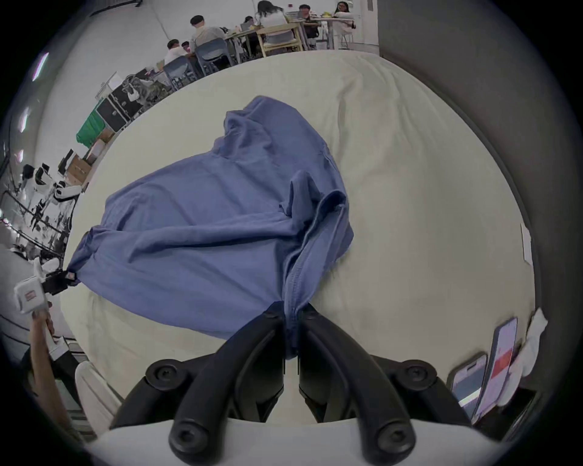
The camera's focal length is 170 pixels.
Which is at a greater distance from the camera, pixel 410,120 or pixel 165,147? Answer in a sentence. -> That's pixel 165,147.
Tell me the distance from the viewpoint to pixel 149,165. Tell me briefly. -> Looks like 33.9 cm.
Find the distance between pixel 308,130 and the camera. Tell me briefly. -> 21.0 cm.
what is distance between pixel 149,165 and pixel 301,91
Answer in a sentence. -> It comes to 44.1 cm.
For this photo, is pixel 270,94 or pixel 415,198 closer to the camera? Answer in a sentence. -> Pixel 415,198 is closer to the camera.
please estimate depth for pixel 301,91
Tell me briefly. -> 33.7 cm.
